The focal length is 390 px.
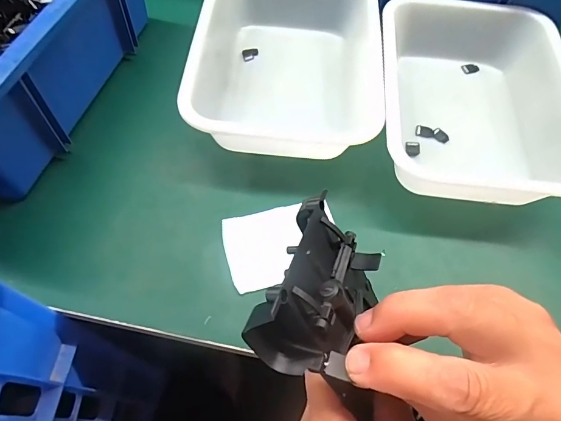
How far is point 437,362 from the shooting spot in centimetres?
14.5

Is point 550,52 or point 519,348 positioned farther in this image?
point 550,52

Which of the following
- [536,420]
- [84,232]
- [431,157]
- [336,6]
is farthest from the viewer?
[336,6]

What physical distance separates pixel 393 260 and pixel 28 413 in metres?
0.322

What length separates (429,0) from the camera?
441 millimetres

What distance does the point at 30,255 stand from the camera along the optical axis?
0.338 m

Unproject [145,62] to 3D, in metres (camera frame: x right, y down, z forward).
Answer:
(-0.156, -0.171, 0.447)

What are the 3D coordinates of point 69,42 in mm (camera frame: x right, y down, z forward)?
(-183, -146, 336)

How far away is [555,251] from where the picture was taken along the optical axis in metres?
0.354

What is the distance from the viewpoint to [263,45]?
0.469 m

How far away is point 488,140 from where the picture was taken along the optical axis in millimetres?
415

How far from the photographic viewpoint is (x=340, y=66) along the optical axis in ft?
1.452

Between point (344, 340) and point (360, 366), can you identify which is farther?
point (344, 340)

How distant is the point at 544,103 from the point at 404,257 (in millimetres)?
224

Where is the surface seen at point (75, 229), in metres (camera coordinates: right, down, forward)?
(-0.188, 0.018, 0.356)

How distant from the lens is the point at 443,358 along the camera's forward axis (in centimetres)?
14.6

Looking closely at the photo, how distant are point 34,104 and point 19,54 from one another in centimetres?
4.1

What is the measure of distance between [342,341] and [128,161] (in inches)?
11.54

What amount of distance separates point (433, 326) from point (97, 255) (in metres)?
0.298

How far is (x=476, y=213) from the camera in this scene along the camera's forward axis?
1.194 feet

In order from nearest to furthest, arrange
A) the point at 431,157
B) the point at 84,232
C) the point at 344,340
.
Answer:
1. the point at 344,340
2. the point at 84,232
3. the point at 431,157

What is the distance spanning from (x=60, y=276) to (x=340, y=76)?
0.344 metres
